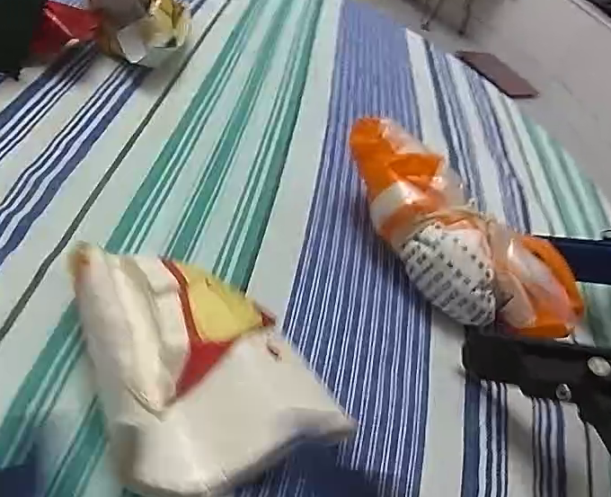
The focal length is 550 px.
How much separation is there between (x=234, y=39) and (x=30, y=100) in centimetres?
13.5

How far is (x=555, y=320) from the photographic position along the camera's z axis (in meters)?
0.177

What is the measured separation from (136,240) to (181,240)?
0.051 ft

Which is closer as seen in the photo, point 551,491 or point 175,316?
point 175,316

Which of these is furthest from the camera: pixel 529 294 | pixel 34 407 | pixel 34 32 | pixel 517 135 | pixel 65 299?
pixel 517 135

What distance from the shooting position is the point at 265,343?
0.438ft

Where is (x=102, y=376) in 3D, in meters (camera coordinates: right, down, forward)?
(-0.048, 0.030, 0.122)

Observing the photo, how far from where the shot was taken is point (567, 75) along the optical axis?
180.9 centimetres

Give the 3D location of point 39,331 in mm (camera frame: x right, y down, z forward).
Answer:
(-75, 23, 142)

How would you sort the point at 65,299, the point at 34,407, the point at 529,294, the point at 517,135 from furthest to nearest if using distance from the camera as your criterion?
1. the point at 517,135
2. the point at 529,294
3. the point at 65,299
4. the point at 34,407

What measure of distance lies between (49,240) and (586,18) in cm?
206.8

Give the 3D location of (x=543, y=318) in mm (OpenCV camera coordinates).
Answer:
(83, 22, 177)

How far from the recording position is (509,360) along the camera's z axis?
0.545 feet

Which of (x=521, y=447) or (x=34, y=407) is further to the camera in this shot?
(x=521, y=447)

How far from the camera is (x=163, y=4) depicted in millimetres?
252

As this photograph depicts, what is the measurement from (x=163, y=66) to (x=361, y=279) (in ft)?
0.499

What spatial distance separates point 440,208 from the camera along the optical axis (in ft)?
0.627

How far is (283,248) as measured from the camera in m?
0.197

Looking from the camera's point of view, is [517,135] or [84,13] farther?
[517,135]

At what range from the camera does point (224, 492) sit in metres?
0.129

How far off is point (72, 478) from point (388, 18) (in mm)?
412

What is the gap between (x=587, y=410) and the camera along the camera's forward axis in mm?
141

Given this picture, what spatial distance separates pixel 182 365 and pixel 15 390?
49mm
